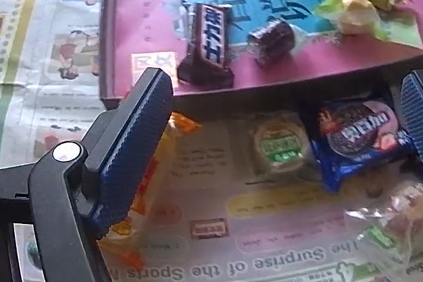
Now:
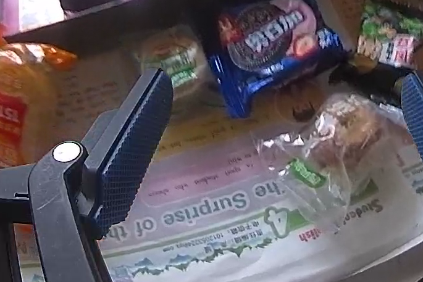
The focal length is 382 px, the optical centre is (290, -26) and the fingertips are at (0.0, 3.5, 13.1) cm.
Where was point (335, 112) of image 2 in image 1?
[408, 195]
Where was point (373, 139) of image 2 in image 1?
out of view
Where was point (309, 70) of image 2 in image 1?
[387, 160]
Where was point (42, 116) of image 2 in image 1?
[166, 172]
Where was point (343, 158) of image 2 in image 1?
[409, 229]
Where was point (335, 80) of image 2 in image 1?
[404, 170]
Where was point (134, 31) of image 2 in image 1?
[248, 110]
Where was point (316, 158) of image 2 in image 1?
[391, 228]
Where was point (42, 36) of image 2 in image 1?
[170, 103]
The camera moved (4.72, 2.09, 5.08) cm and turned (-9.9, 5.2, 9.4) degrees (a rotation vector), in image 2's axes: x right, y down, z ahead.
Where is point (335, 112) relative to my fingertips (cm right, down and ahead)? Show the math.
In image 1: (408, 195)
Lens distortion: too large to triangulate
Depth by eye ≈ 16.1 cm
Right of the camera ≈ 2.0 cm
Down from the camera ≈ 6.1 cm
From the fingertips = (right, down, depth) − fingertips = (2.0, 6.1, 16.1) − (0.0, 3.5, 13.1) = (2.0, 2.6, 3.0) cm
Between the fingers? no
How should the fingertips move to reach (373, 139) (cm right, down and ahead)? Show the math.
In image 1: out of view, so can't triangulate
Depth by eye ≈ 15.8 cm
Right of the camera ≈ 3.7 cm
Down from the camera ≈ 7.4 cm
From the fingertips = (right, down, depth) − fingertips = (3.7, 7.4, 15.8) − (0.0, 3.5, 13.1) = (3.7, 3.9, 2.7) cm
Between the fingers? no
